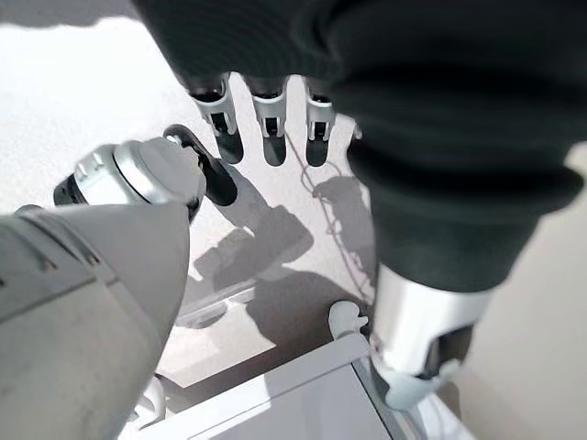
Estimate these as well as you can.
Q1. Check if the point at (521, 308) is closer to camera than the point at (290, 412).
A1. yes

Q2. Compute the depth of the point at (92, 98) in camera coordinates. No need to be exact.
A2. 54 cm

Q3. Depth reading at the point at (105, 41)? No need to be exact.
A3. 52 cm

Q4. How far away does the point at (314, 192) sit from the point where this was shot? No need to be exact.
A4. 69 cm

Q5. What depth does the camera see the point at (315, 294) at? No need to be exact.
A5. 78 cm

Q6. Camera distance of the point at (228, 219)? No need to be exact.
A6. 69 cm

